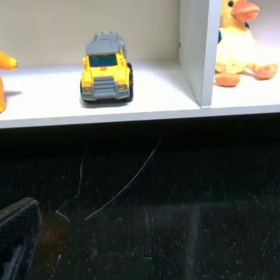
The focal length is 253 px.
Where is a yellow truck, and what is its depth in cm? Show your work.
Pixel: (108, 69)
Edges: (83, 67), (131, 67)
Apparent span = 131 - 83 = 48 px
True span: about 5.6 cm
Depth = focal length * true span / apparent span = 253 * 5.6 / 48 = 29.5 cm
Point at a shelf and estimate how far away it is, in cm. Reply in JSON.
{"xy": [134, 101], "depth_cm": 32.1}
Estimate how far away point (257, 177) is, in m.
0.336
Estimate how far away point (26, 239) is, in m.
0.093
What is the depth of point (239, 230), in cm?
26.9
